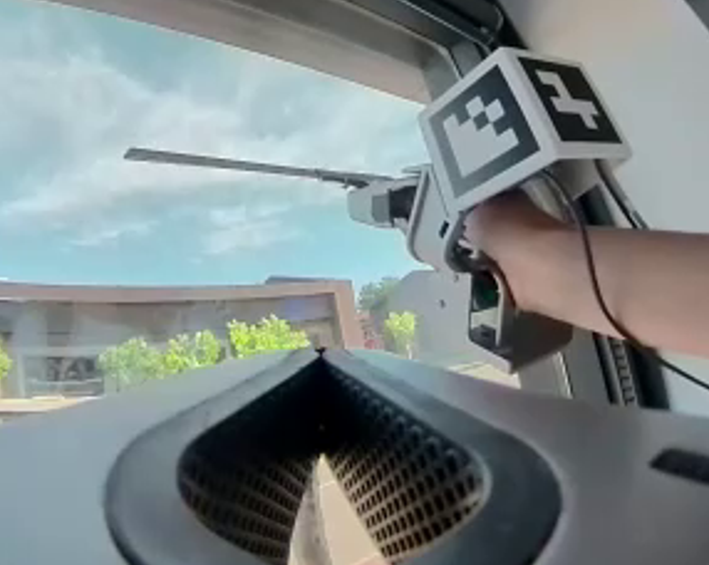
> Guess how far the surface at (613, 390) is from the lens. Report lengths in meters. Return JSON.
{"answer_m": 0.473}
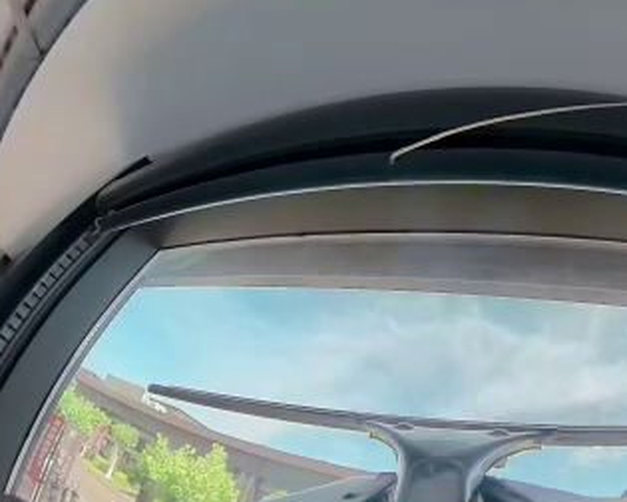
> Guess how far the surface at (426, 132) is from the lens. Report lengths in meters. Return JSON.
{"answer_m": 0.176}
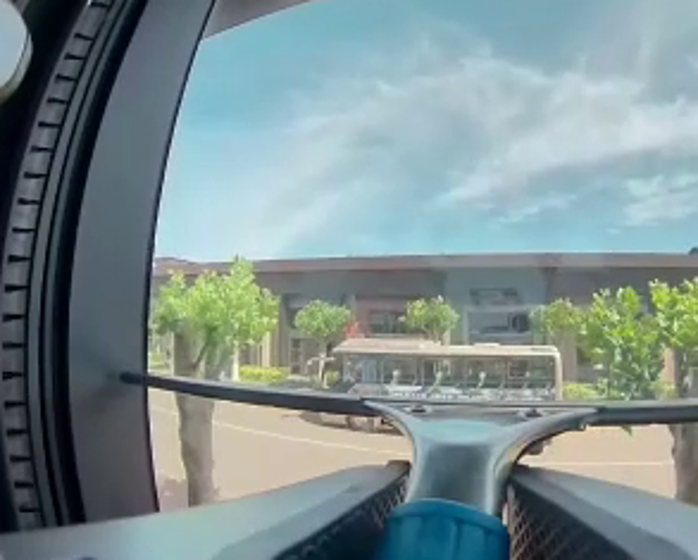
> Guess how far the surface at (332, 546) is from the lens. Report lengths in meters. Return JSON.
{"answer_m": 0.071}
